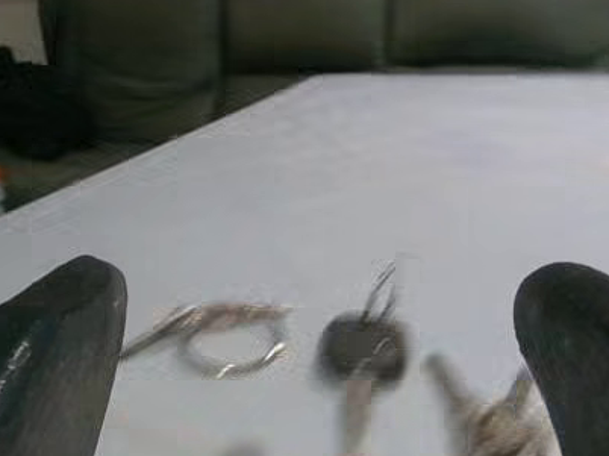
The black-headed key seen at [361, 350] has a depth from the camera of 8.7 inches.
The straight-line distance between the black-headed key seen at [361, 350] and the point at [555, 337] is 5.3 inches.
The range from the camera to the point at [121, 329] is 4.0 inches.
Of the point at [344, 371] and the point at [555, 337], the one farther from the camera is the point at [344, 371].
distance from the point at [344, 371] to the point at [76, 449] is roughly 5.7 inches
